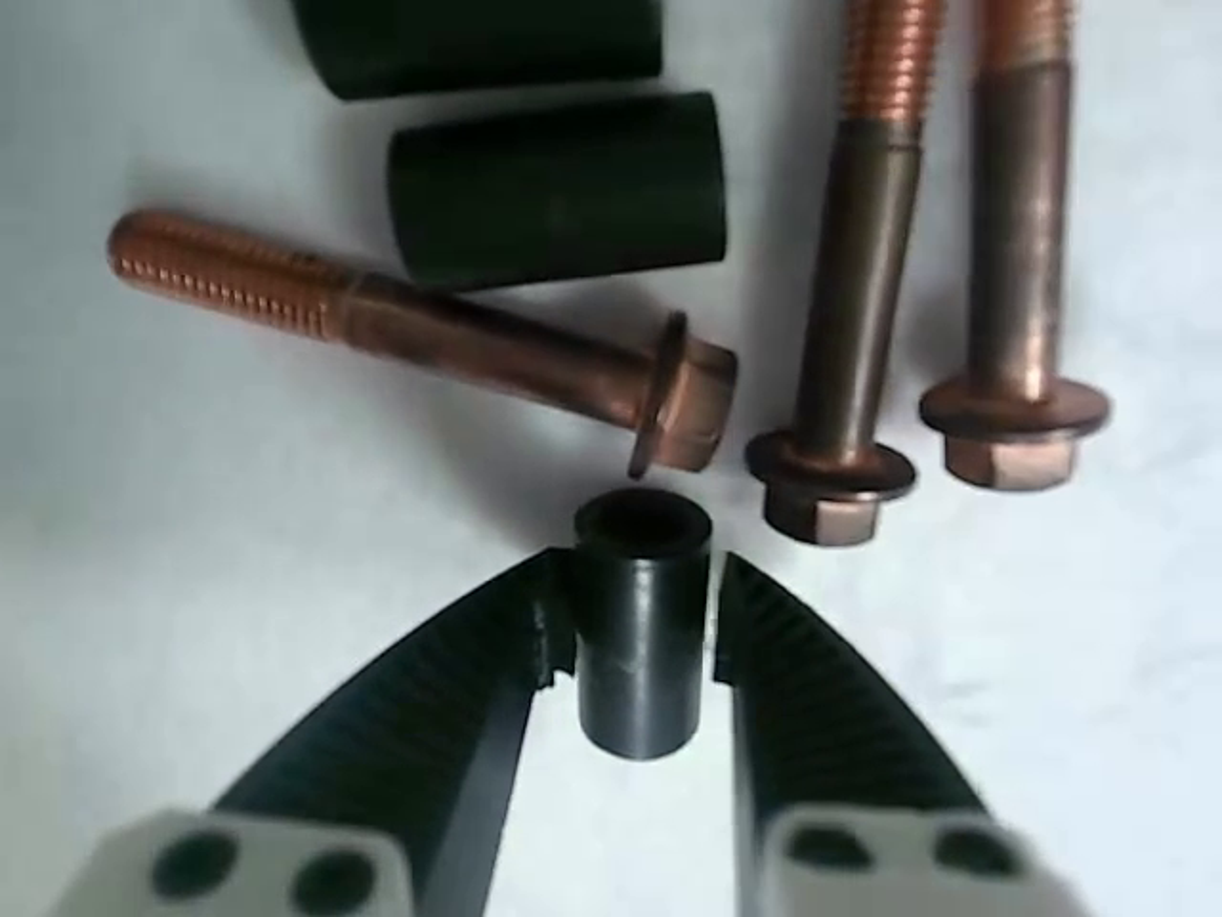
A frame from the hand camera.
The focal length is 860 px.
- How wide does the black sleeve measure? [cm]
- 1.7 centimeters.
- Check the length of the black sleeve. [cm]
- 3.7 centimeters.
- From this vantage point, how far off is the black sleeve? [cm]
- 11.3 centimeters.
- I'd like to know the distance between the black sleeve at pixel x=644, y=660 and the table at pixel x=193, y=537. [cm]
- 6.8 centimeters.
